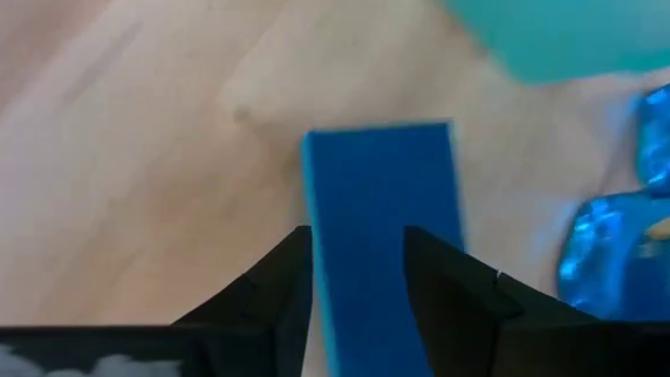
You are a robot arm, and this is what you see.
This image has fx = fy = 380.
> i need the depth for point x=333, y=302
12.8cm
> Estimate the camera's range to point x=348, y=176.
13.1cm
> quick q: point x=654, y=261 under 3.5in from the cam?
No
